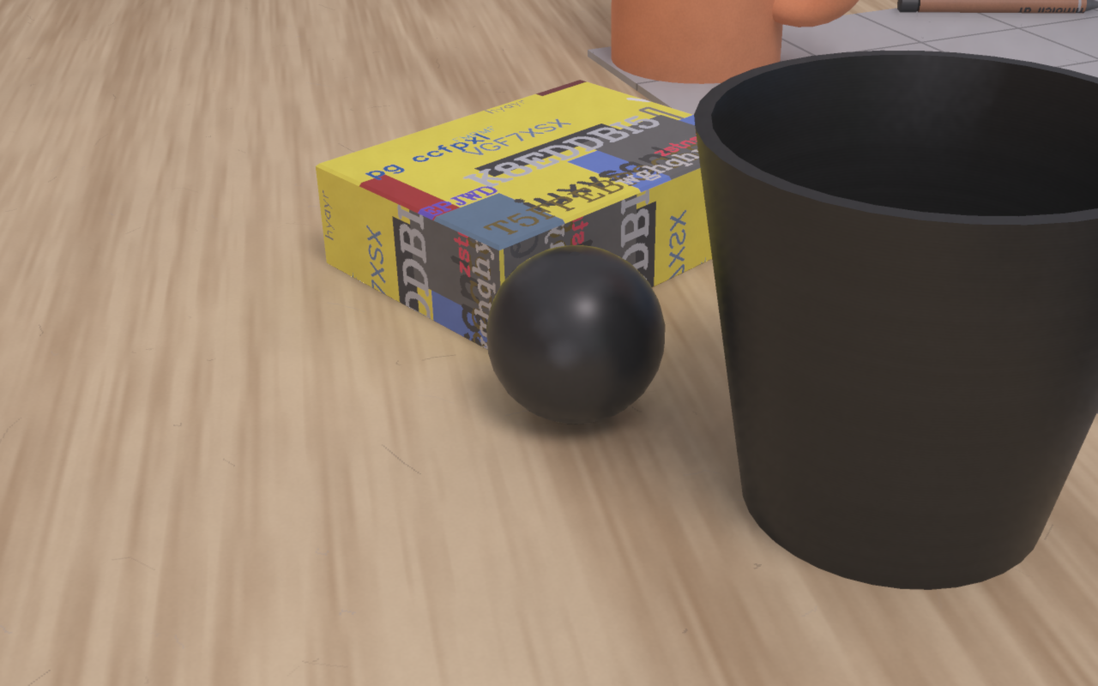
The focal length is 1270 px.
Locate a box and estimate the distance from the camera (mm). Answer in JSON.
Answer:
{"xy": [515, 199], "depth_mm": 312}

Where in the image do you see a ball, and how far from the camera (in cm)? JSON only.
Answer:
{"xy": [576, 334], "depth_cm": 25.5}

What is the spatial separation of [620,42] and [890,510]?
303 millimetres

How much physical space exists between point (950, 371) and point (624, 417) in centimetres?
9.6

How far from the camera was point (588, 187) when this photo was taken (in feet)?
1.04

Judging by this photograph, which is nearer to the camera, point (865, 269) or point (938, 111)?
point (865, 269)

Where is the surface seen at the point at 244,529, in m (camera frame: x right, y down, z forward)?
(-0.060, 0.037, 0.249)

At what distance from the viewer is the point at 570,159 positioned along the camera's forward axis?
1.097 ft

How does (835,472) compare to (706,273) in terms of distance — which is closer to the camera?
(835,472)

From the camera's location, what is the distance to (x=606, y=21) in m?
0.56

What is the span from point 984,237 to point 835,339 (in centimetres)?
3.0

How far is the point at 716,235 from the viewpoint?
218 mm

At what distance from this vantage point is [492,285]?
296 mm

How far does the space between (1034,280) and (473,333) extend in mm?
152

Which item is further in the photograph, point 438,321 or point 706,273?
point 706,273

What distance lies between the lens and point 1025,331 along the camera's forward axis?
0.19m

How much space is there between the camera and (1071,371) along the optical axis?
0.663 feet

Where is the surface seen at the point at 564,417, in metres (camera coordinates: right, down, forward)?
(0.003, 0.016, 0.267)

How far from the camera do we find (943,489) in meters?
0.21
